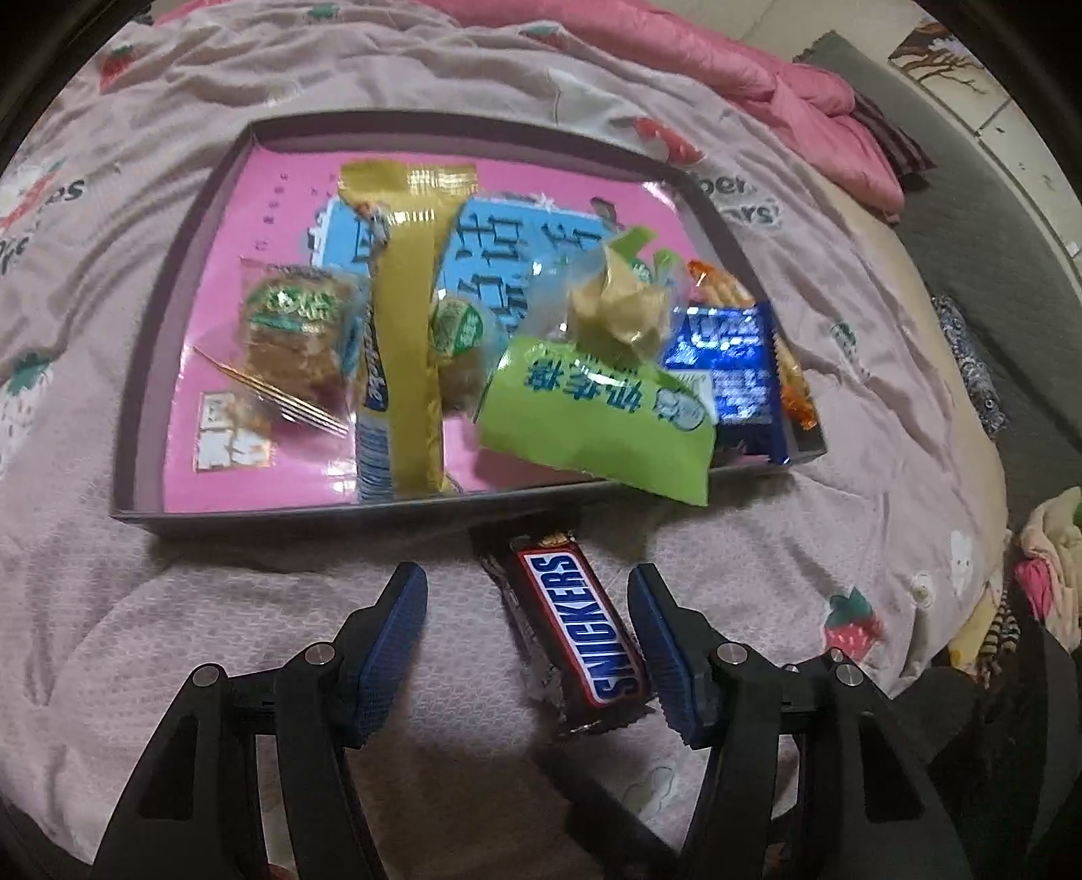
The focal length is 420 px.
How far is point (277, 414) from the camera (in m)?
0.13
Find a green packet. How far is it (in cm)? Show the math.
Location: (558, 407)
Opposite edges: (587, 472), (615, 368)
Span in the image = √((615 - 587)² + (472 - 368)²) = 108 px
Physical span ≈ 3.4 cm
Distance = focal length × physical span / span in the image = 420 × 3.4 / 108 = 13.2 cm
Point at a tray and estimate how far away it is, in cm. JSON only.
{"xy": [234, 209], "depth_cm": 14.2}
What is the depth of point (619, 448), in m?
0.13
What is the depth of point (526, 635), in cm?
13.2
